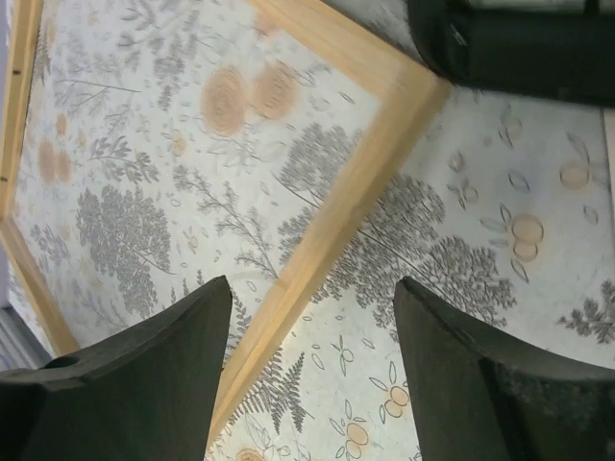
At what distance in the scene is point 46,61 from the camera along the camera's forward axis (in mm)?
396

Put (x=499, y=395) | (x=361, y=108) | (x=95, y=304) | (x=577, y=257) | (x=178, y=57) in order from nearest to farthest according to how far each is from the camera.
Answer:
(x=499, y=395)
(x=577, y=257)
(x=361, y=108)
(x=178, y=57)
(x=95, y=304)

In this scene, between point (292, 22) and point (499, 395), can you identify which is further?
point (292, 22)

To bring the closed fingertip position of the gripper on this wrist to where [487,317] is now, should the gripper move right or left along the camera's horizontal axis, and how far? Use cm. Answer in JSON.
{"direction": "right", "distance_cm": 7.0}

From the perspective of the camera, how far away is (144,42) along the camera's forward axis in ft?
0.954

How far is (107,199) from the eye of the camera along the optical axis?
13.76 inches

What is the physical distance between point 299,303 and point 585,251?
0.134m

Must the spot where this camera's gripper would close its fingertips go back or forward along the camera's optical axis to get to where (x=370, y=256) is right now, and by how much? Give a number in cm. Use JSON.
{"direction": "forward", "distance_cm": 4.5}

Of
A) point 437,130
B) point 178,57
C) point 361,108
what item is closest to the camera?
point 437,130

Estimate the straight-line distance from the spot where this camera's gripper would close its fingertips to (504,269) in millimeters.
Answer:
74

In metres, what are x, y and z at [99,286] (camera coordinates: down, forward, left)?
(0.051, 0.379, 0.189)

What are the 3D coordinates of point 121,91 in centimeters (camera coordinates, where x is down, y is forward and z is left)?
(-10.6, 31.7, 14.1)

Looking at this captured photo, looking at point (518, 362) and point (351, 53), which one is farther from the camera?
point (351, 53)

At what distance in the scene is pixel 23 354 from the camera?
0.549 metres

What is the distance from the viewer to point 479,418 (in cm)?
7.2

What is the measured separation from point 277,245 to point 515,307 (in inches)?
4.87

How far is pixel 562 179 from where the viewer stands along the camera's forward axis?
142 millimetres

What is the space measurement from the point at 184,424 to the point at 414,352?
0.064 metres

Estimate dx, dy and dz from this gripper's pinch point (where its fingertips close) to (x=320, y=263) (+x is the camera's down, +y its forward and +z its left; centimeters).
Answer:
(-0.3, 5.9, -0.5)

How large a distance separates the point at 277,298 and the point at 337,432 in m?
0.078

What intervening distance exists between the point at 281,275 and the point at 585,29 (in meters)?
0.168

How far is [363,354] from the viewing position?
0.664 feet

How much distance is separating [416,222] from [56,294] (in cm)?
42.1

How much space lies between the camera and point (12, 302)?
547 millimetres

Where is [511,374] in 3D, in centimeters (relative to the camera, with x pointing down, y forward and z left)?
(2.2, 6.2, -3.1)

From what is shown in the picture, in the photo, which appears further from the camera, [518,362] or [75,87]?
[75,87]

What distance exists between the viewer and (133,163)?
318 mm
